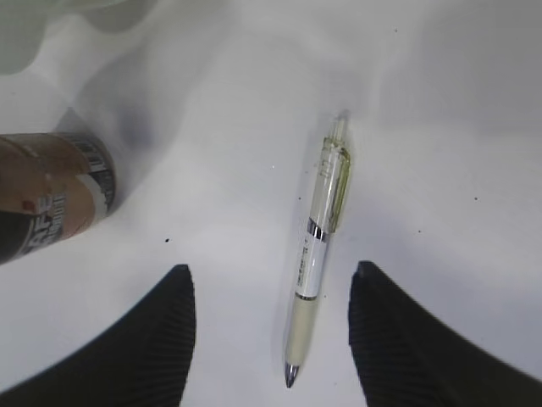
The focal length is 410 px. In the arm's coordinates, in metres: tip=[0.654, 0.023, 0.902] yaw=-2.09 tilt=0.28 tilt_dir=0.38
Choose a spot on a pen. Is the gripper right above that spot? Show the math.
Pen: at (321, 242)
Going straight down, the gripper lands at: (308, 186)
Error right in the picture ≈ 0.009 m
Error up in the picture ≈ -0.027 m
Picture right, in the arm's axes = (cos(yaw), sin(yaw)) = (cos(-2.09), sin(-2.09)) = (-0.496, -0.868)
Picture up, in the arm's axes = (-sin(yaw), cos(yaw)) = (0.868, -0.496)
Move = error right * picture right + error up * picture up = 0.009 * (-0.496, -0.868) + (-0.027) * (0.868, -0.496) = (-0.028, 0.006) m
New position = tip + move = (0.654, 0.023) + (-0.028, 0.006) = (0.626, 0.029) m
Length of the move = sqrt((-0.028)^2 + 0.006^2) = 0.029 m
Lined up (within 0.02 m)? 0.029 >= 0.02, so no
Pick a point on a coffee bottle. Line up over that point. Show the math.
Coffee bottle: at (51, 203)
Going straight down, the gripper lands at: (308, 186)
Error right in the picture ≈ -0.108 m
Error up in the picture ≈ 0.000 m
Picture right, in the arm's axes = (cos(yaw), sin(yaw)) = (cos(-2.09), sin(-2.09)) = (-0.496, -0.868)
Picture up, in the arm's axes = (-sin(yaw), cos(yaw)) = (0.868, -0.496)
Move = error right * picture right + error up * picture up = -0.108 * (-0.496, -0.868) + 0.000 * (0.868, -0.496) = (0.054, 0.094) m
New position = tip + move = (0.654, 0.023) + (0.054, 0.094) = (0.708, 0.117) m
Length of the move = sqrt(0.054^2 + 0.094^2) = 0.108 m
Lined up to begin with (within 0.02 m)? 0.108 >= 0.02, so no
